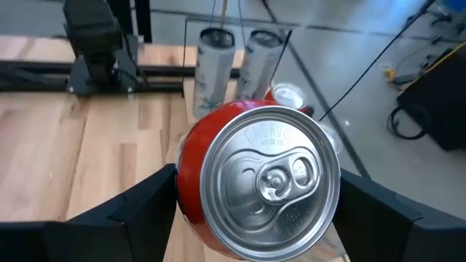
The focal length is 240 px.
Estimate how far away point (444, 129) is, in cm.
190.7
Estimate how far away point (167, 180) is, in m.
0.087
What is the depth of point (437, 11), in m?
3.707
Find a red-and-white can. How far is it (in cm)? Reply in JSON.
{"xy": [258, 178], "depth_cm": 8.0}
